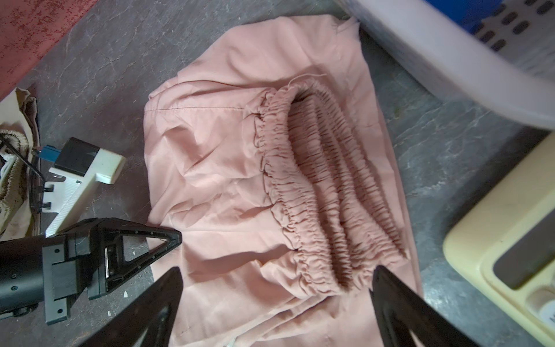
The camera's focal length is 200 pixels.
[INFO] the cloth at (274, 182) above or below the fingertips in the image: above
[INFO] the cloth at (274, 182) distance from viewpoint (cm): 15.7
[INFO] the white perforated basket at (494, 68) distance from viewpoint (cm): 6.7
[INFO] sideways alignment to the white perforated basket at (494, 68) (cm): 7.7 to the right
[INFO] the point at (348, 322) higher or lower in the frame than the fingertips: lower
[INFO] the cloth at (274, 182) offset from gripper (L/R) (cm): 0.3 to the right
